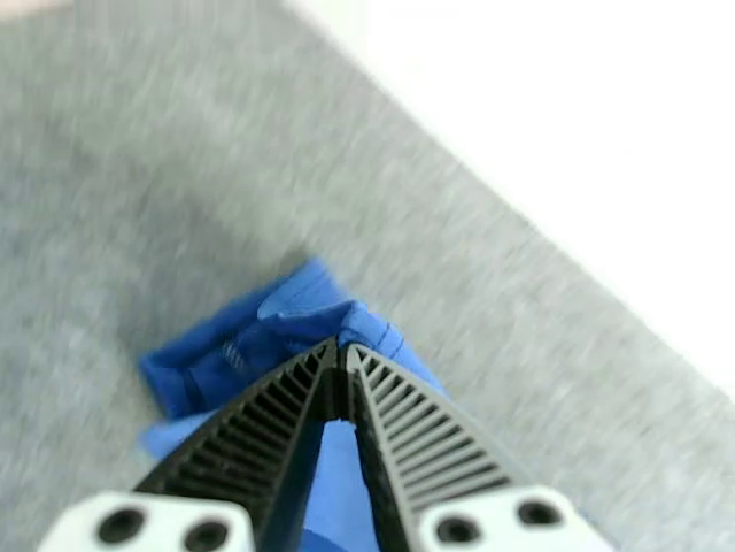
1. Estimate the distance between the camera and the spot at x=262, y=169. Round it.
34 centimeters
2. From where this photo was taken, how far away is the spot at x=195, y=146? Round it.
33 centimeters
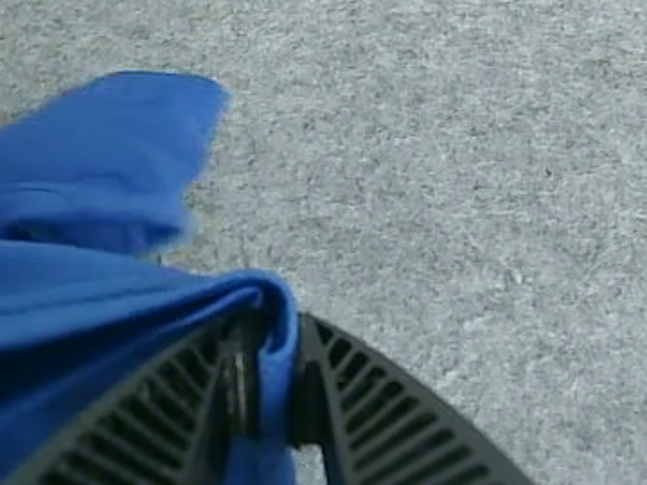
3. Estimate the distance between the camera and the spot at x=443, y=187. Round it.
30 centimeters
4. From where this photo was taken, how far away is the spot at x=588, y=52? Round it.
32 centimeters
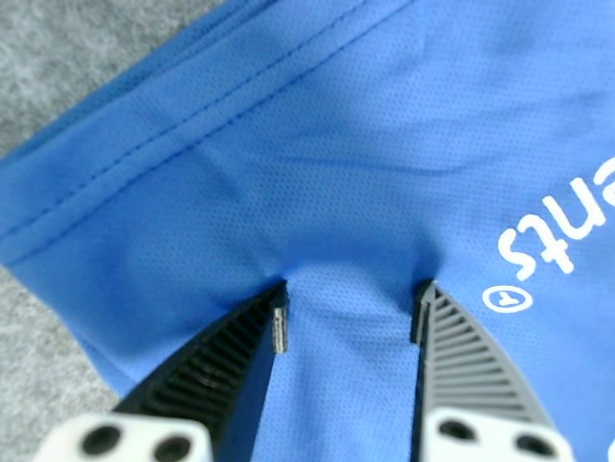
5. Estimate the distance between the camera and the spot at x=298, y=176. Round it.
12 centimeters
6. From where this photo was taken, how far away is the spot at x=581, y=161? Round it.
12 centimeters
